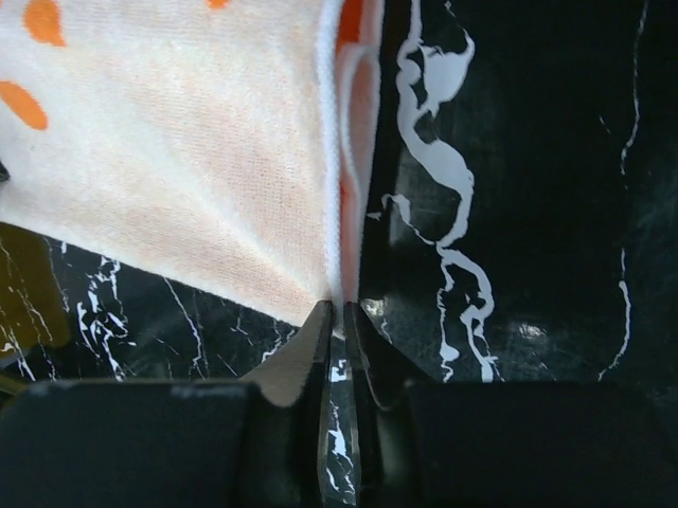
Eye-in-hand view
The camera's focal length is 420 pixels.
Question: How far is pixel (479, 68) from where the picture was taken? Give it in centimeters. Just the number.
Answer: 12.2

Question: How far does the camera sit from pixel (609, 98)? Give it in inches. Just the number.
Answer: 4.4

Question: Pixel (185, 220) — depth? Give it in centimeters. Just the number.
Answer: 18.6

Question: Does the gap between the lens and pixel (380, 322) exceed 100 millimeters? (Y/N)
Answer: Y

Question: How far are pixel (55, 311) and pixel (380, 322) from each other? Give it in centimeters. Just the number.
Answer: 23.5

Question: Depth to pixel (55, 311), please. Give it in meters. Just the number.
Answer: 0.275

